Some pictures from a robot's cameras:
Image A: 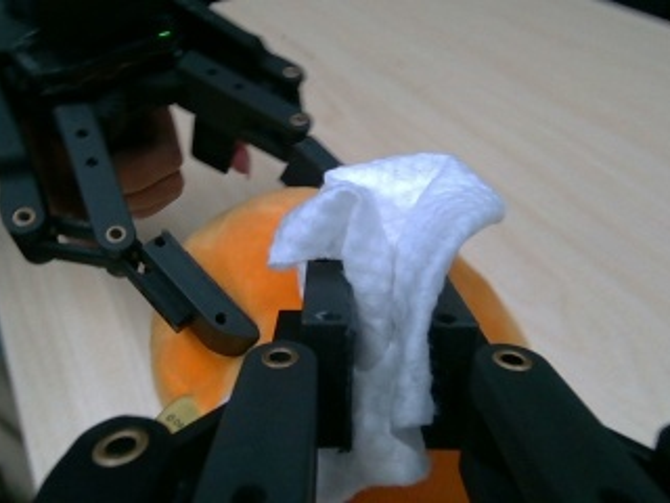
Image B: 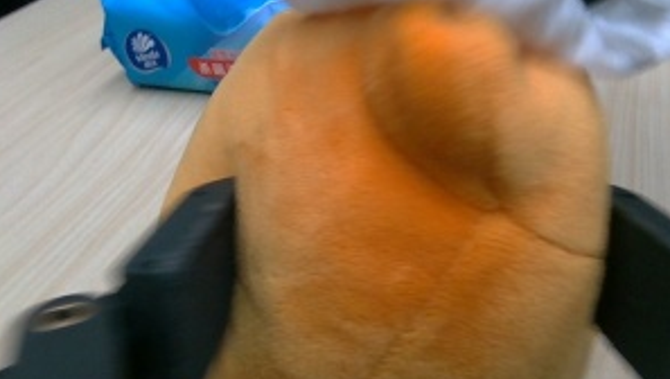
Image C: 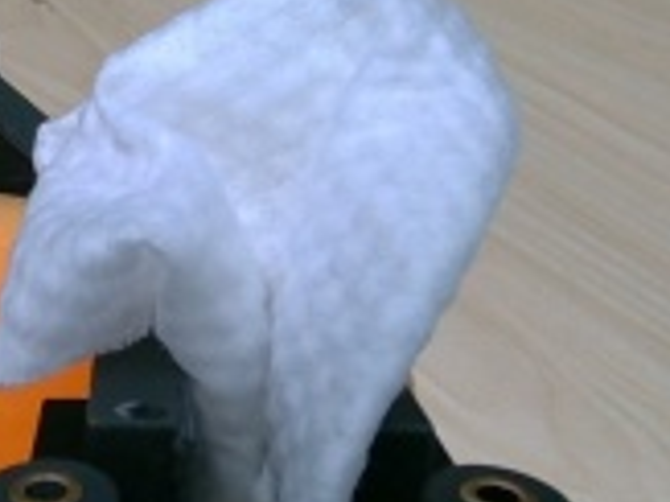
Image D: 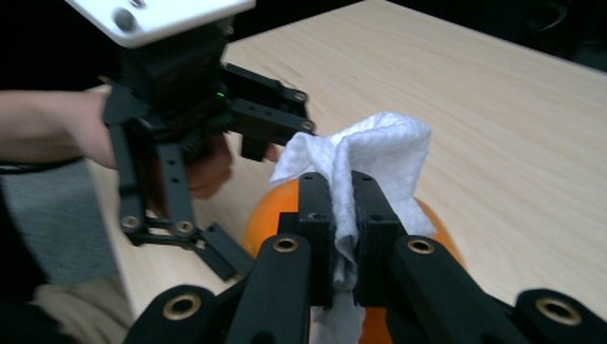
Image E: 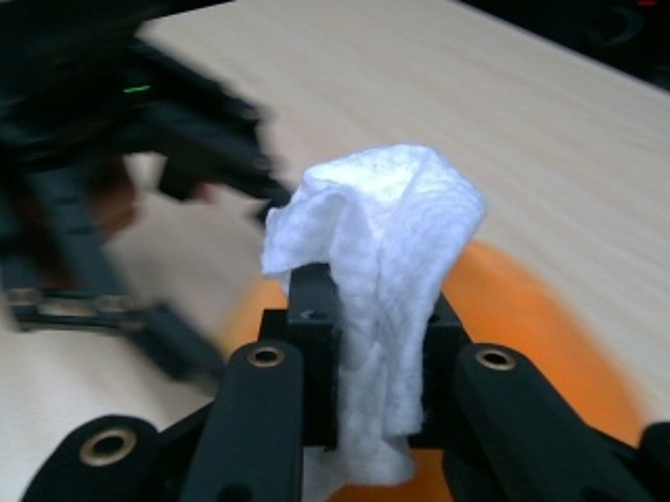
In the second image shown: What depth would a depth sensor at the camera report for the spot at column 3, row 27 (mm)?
About 468 mm.
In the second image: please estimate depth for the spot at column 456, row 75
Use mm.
Around 64 mm.
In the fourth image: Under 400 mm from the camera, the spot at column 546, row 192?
Yes
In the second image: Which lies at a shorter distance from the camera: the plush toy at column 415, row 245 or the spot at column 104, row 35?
The closer one is the plush toy at column 415, row 245.
